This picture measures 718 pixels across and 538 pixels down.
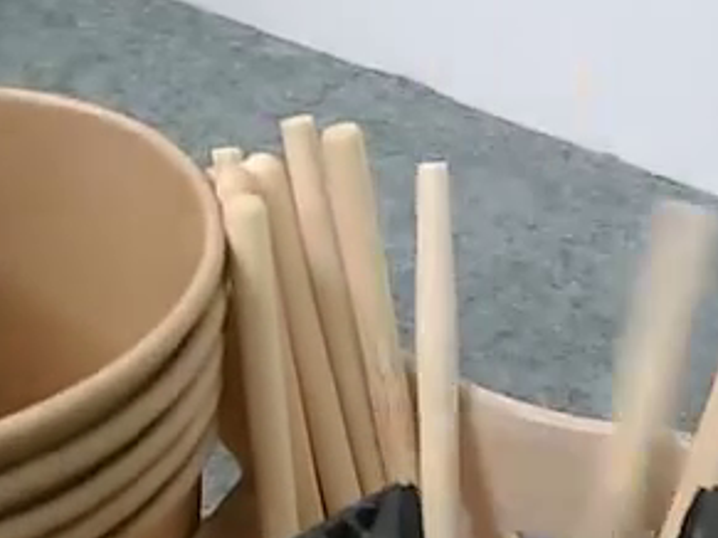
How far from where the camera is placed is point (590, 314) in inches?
17.48

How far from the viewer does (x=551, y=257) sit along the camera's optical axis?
0.474 m

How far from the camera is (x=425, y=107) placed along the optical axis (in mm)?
568

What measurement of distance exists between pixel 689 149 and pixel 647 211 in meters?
0.046

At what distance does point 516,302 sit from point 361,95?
0.174 meters

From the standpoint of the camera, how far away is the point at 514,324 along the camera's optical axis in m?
0.440

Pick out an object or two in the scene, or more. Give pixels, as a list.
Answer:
- blurred chopstick [630,418]

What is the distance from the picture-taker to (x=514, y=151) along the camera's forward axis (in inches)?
21.21

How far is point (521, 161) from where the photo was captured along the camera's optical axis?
533 millimetres

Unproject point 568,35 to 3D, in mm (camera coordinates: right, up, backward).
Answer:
(101, 114, -535)

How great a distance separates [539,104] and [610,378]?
0.194 metres

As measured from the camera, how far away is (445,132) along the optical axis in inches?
21.76

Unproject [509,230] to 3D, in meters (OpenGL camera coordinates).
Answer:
(0.066, 0.017, -0.488)

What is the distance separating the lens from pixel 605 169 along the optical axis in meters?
0.528
